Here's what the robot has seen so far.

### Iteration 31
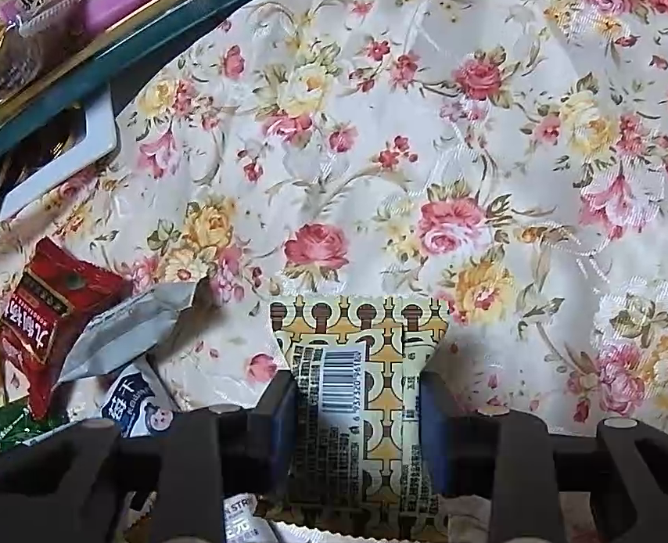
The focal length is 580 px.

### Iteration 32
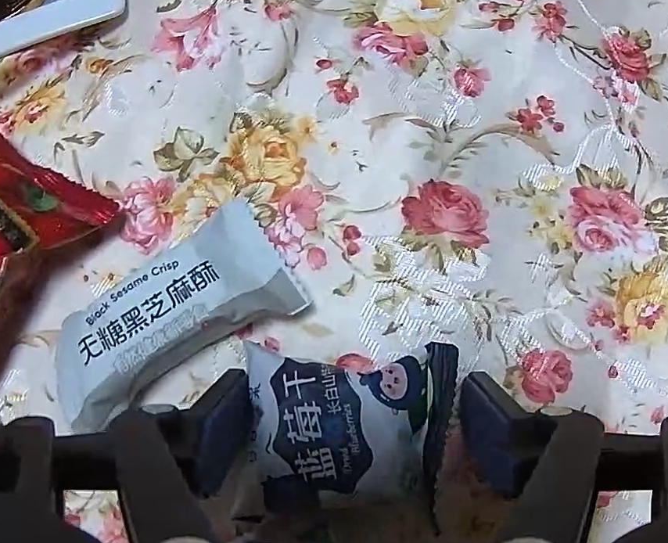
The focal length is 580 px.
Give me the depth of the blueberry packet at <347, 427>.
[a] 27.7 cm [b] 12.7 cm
b

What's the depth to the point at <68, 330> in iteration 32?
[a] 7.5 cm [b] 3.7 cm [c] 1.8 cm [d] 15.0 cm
d

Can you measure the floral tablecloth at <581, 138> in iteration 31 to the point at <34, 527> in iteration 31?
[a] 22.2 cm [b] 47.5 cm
a

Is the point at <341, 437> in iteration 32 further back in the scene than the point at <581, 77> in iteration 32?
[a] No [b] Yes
a

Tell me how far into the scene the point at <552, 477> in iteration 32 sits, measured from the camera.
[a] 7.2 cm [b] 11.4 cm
a

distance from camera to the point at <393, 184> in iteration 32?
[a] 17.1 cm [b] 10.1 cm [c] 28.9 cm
a

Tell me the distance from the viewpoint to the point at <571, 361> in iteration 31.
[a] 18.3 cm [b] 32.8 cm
a

